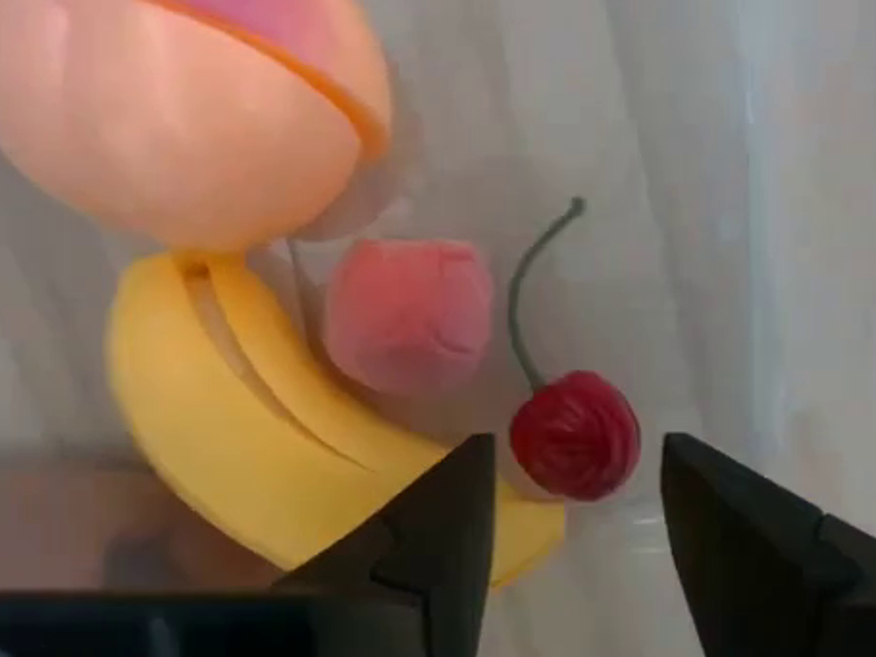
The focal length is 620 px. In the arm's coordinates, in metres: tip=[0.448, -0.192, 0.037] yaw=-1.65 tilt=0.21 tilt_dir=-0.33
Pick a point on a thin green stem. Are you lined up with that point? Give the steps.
Thin green stem: at (574, 212)
Where the gripper would land: (579, 438)
Gap right in the picture ≈ 0.002 m
Gap up in the picture ≈ 0.044 m
Picture right, in the arm's axes = (cos(yaw), sin(yaw)) = (cos(-1.65), sin(-1.65)) = (-0.079, -0.997)
Picture up, in the arm's axes = (-sin(yaw), cos(yaw)) = (0.997, -0.079)
Move = gap right × picture right + gap up × picture up = 0.002 × (-0.079, -0.997) + 0.044 × (0.997, -0.079) = (0.044, -0.005) m
New position = tip + move = (0.448, -0.192) + (0.044, -0.005) = (0.492, -0.197) m
Distance to move = √(0.044² + (-0.005)²) = 0.044 m
Lined up (within 0.02 m)? 0.044 ≥ 0.02, so no
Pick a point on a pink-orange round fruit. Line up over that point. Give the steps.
Pink-orange round fruit: at (189, 114)
Where the gripper would land: (579, 438)
Gap right in the picture ≈ -0.058 m
Gap up in the picture ≈ 0.055 m
Picture right, in the arm's axes = (cos(yaw), sin(yaw)) = (cos(-1.65), sin(-1.65)) = (-0.079, -0.997)
Picture up, in the arm's axes = (-sin(yaw), cos(yaw)) = (0.997, -0.079)
Move = gap right × picture right + gap up × picture up = -0.058 × (-0.079, -0.997) + 0.055 × (0.997, -0.079) = (0.059, 0.053) m
New position = tip + move = (0.448, -0.192) + (0.059, 0.053) = (0.507, -0.139) m
Distance to move = √(0.059² + 0.053²) = 0.079 m
Lined up before moving (within 0.02 m)? 0.079 ≥ 0.02, so no
